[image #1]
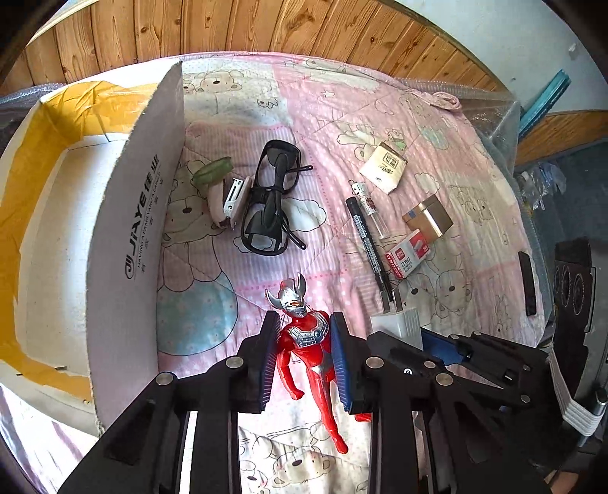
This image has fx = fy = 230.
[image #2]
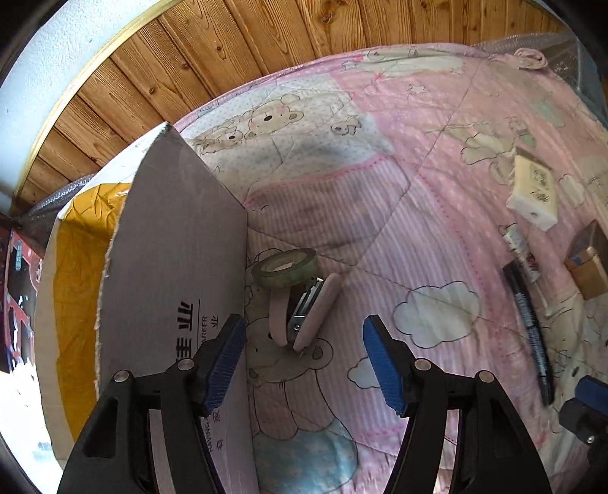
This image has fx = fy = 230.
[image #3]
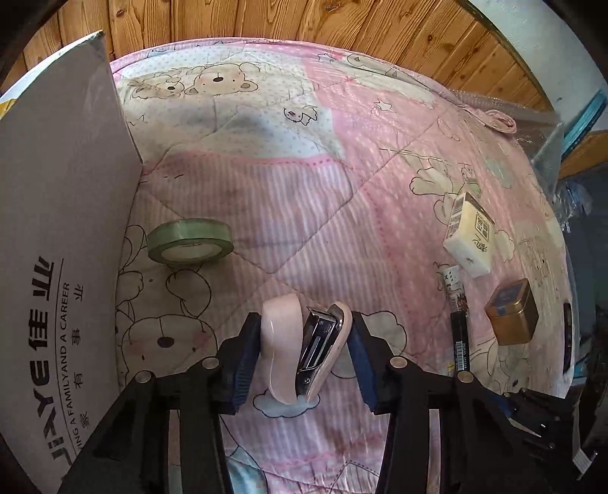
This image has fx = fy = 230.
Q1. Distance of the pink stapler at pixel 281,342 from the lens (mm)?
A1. 100 mm

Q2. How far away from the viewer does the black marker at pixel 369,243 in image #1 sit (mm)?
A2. 268 mm

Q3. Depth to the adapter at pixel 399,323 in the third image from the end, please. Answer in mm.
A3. 130 mm

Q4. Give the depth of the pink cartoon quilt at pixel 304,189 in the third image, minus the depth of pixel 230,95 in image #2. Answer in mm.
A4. -123 mm

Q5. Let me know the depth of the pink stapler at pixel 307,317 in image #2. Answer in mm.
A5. 150 mm

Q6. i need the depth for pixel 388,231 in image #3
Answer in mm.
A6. 176 mm

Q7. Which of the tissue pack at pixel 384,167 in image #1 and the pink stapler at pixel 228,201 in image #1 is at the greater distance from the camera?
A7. the tissue pack

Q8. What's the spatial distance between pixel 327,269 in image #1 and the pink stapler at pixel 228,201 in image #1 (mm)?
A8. 127 mm

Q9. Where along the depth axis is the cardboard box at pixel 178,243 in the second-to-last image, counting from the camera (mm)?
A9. 115 mm

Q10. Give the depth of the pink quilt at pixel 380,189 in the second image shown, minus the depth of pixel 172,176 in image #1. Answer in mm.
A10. -35 mm

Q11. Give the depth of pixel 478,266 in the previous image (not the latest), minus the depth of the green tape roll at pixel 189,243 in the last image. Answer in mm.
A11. 40 mm

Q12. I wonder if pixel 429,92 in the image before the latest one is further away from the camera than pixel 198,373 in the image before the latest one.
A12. yes

